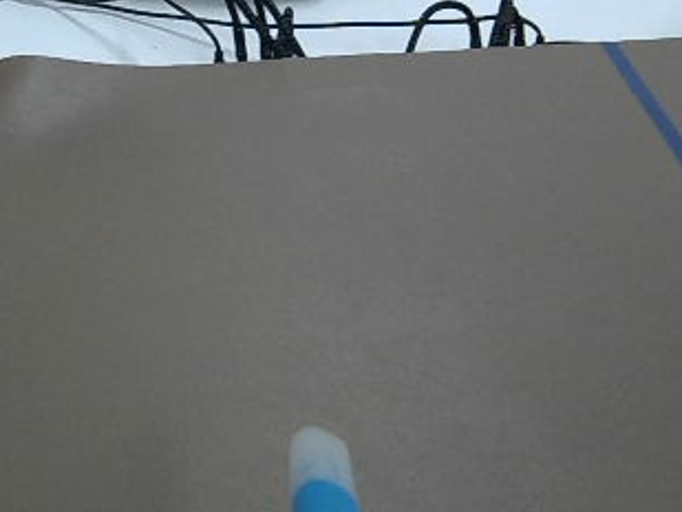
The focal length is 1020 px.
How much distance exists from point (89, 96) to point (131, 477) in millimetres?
225

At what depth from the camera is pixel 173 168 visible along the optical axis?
1.582ft

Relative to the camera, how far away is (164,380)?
39.7 centimetres

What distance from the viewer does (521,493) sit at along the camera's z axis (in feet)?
1.250

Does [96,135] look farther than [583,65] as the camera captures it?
No

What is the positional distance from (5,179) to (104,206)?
0.167ft

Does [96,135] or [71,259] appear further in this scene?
[96,135]

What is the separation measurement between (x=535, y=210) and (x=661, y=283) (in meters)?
0.064

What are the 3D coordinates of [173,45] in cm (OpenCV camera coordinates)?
(-12.3, -15.5, 73.3)

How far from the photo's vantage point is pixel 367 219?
47.1 cm

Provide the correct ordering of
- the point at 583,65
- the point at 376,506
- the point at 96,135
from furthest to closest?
1. the point at 583,65
2. the point at 96,135
3. the point at 376,506

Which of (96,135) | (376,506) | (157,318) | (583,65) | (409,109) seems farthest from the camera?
(583,65)

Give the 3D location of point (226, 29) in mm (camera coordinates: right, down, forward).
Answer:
(-86, -171, 753)

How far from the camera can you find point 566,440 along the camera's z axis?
0.399m

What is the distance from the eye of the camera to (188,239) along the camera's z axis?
0.451m

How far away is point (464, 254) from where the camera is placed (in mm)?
462

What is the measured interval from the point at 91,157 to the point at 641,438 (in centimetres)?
27.2

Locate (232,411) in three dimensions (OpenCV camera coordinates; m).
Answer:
(-0.041, 0.059, 0.391)

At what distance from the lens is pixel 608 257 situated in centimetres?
47.0

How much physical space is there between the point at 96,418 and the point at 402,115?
9.16 inches

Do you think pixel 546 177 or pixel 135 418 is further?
pixel 546 177

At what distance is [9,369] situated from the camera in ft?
1.290
